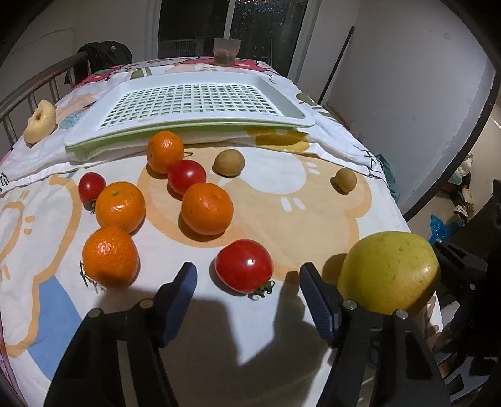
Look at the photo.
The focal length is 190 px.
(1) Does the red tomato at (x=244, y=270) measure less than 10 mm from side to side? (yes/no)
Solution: no
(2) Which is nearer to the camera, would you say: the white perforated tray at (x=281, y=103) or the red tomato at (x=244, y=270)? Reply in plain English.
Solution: Measured from the camera, the closer of the white perforated tray at (x=281, y=103) and the red tomato at (x=244, y=270) is the red tomato.
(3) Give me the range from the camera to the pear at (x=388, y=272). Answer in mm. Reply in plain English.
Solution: The pear at (x=388, y=272) appears at a camera distance of 83 mm.
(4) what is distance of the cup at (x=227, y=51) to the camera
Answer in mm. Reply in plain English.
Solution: From the lens, the cup at (x=227, y=51) is about 435 mm away.
